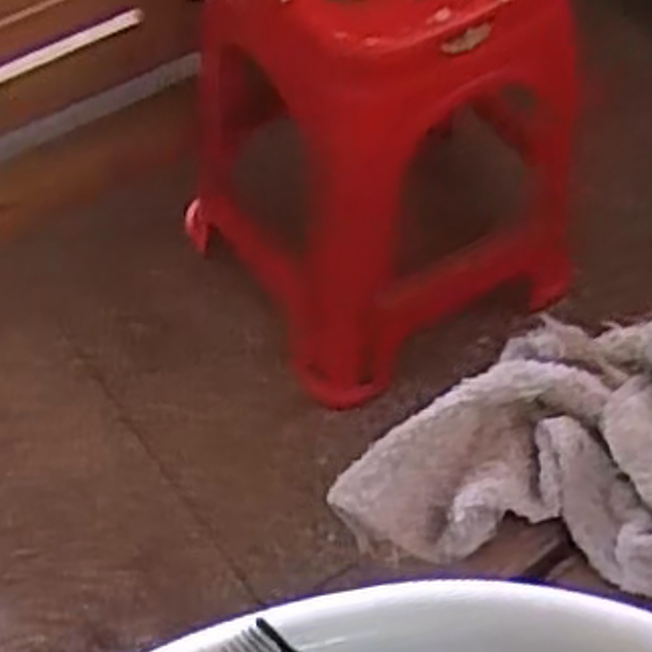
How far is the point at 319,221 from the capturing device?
4.669 ft

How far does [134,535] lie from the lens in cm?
129.6

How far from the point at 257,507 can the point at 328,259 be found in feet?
1.036

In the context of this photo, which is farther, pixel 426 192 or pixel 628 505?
pixel 426 192

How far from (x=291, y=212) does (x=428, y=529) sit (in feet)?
3.196

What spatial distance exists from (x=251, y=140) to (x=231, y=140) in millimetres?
27

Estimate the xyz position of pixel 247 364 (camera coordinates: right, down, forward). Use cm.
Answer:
(-9.7, 4.8, 145.8)

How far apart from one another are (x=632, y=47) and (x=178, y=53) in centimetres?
70.3

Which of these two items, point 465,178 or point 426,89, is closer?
point 426,89

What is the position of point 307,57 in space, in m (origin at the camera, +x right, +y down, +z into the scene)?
(-0.019, -0.259, 1.195)

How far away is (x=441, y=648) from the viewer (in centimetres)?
44.2

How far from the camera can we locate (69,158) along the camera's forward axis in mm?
1444

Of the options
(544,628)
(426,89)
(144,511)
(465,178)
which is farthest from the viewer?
(465,178)

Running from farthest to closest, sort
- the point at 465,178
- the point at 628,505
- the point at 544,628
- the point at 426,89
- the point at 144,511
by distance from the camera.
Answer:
the point at 465,178
the point at 144,511
the point at 426,89
the point at 628,505
the point at 544,628

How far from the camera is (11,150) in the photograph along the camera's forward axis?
1.396 m

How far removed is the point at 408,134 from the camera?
49.33 inches

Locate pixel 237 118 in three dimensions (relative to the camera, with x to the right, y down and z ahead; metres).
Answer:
(-0.113, -0.258, 1.521)

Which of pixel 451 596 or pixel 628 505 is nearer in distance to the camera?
pixel 451 596

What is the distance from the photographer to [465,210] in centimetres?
167.4

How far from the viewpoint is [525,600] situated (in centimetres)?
42.9

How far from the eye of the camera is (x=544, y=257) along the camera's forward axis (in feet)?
4.448

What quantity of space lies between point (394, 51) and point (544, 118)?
0.693 feet

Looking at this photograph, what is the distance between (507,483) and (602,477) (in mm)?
47
